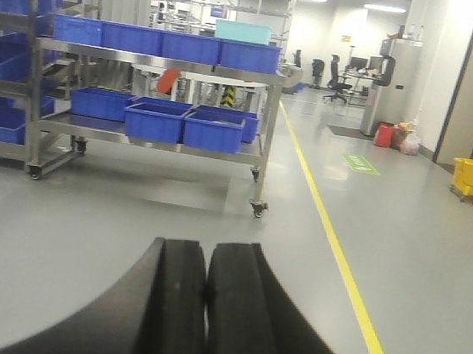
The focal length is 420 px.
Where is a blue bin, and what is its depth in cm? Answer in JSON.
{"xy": [185, 47], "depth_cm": 239.1}
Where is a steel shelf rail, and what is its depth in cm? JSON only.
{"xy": [255, 154], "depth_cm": 252.7}
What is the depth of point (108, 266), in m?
1.879
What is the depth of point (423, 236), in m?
2.776
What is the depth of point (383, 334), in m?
1.706
